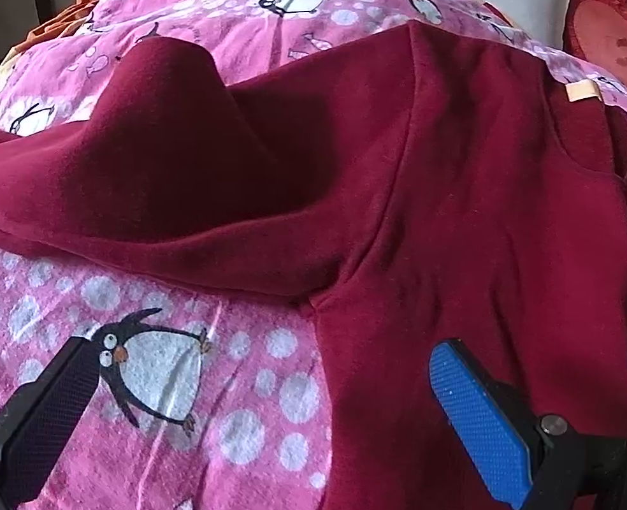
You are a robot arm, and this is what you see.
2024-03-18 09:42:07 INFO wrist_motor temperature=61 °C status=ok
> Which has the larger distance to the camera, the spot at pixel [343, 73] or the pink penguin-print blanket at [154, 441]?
the spot at pixel [343, 73]
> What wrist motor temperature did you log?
The logged wrist motor temperature is 61 °C.
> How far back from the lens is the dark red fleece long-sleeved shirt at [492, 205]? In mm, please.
190 millimeters
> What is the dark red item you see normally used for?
Wearing on the upper body
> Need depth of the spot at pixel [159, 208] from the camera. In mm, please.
148 millimeters
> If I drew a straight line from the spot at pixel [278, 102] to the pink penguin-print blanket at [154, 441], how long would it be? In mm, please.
174 millimeters
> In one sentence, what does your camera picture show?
It shows a dark red long-sleeved top spread over pink penguin-patterned fabric, with my gripper fingers at the lower edge.
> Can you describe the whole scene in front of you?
A dark red long-sleeved garment is laid out on pink fabric printed with cartoon penguins and pale spots. One sleeve stretches off to the left, with a raised fold in it. My two gripper fingers are visible near the bottom of the view, one with a bright blue pad.
